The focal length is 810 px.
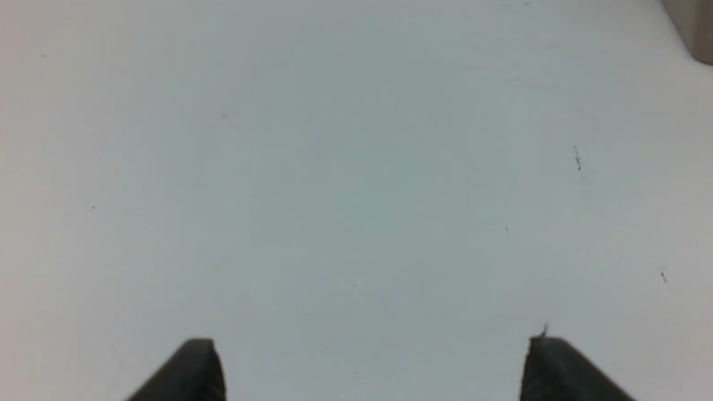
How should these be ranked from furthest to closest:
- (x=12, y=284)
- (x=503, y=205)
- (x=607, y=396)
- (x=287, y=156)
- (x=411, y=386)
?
(x=287, y=156) > (x=503, y=205) > (x=12, y=284) > (x=411, y=386) > (x=607, y=396)

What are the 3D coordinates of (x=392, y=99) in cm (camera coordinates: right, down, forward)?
(1.8, -5.0, 40.4)

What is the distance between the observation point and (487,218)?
1.118ft

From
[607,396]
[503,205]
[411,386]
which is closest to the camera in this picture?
[607,396]

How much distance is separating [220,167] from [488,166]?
121 mm

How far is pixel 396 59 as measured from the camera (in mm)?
429

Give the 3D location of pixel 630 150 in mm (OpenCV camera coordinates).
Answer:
(124, -23, 370)

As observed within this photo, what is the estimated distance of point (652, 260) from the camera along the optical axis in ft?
1.055

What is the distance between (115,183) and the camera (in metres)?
0.363

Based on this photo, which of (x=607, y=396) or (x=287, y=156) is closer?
(x=607, y=396)

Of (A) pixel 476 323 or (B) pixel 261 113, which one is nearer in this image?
(A) pixel 476 323

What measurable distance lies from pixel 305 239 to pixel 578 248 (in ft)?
0.363

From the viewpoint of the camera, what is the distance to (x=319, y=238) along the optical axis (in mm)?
334

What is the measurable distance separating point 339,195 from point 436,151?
0.172ft

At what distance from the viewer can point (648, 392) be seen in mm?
278

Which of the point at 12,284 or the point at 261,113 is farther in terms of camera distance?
the point at 261,113

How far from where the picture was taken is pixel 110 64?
43.4cm

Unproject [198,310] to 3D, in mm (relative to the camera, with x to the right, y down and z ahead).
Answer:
(-60, 42, 309)

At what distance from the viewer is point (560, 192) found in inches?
13.84

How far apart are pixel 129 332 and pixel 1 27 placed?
24.9 centimetres

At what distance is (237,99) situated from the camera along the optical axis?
407 millimetres

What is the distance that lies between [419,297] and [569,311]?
0.183 ft
